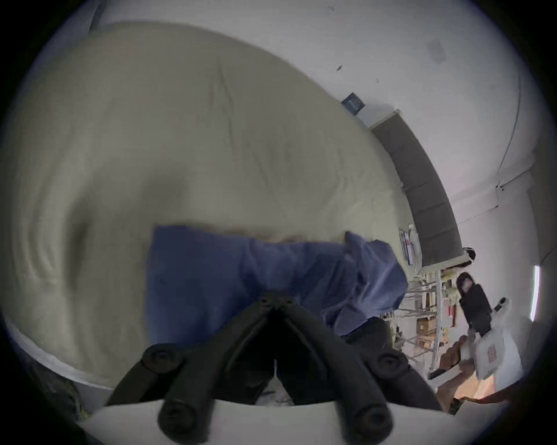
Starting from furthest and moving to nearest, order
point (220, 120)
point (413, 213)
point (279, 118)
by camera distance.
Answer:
point (413, 213), point (279, 118), point (220, 120)

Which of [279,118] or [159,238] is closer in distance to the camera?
[159,238]

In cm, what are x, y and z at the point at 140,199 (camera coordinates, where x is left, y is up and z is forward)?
(12.9, 2.2, 11.7)

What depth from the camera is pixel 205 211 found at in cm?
15.5

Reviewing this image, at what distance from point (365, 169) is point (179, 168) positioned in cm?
57.8

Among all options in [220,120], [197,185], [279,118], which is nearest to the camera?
[197,185]

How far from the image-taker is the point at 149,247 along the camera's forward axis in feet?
0.370

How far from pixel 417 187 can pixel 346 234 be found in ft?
3.107

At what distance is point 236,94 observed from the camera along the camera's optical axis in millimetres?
251

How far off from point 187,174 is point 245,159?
0.083 metres

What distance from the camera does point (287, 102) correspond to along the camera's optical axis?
1.186ft

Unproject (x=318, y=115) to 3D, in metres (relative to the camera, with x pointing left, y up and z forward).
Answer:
(-0.131, 0.354, 0.457)

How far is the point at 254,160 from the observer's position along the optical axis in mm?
219

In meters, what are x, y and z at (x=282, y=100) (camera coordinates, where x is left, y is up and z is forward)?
(-0.011, 0.317, 0.351)

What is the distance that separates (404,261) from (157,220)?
0.760 metres

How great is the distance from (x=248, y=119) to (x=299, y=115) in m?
0.191

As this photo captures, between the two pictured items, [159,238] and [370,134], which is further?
[370,134]

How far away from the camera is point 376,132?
3.470 feet

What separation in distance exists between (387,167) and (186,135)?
1.032 m

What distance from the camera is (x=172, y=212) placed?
135 mm

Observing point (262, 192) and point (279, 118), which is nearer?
point (262, 192)

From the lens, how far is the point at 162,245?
11.6 cm

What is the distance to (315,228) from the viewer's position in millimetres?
247
